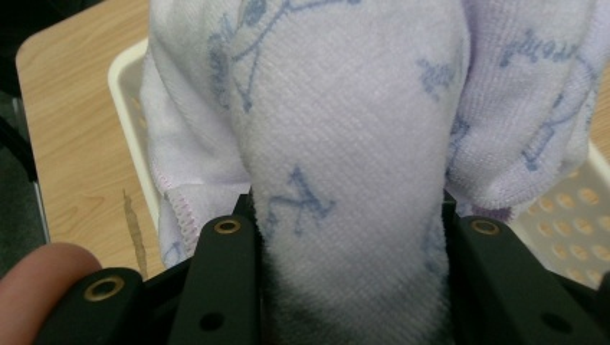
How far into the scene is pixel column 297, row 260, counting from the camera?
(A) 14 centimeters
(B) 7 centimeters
(B)
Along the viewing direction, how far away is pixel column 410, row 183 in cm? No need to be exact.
7 centimeters
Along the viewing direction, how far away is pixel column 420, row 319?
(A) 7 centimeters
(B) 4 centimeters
(A)
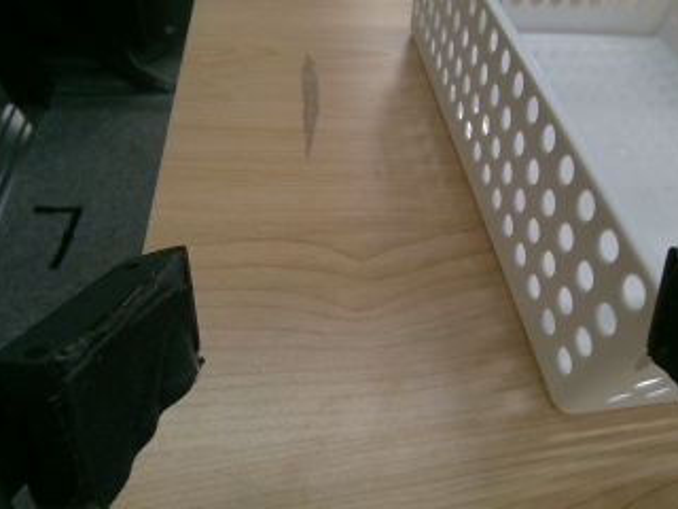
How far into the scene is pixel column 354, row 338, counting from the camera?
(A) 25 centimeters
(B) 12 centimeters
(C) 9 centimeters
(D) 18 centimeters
(D)
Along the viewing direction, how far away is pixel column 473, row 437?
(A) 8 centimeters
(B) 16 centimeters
(B)
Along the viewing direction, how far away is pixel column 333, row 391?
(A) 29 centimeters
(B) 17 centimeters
(B)
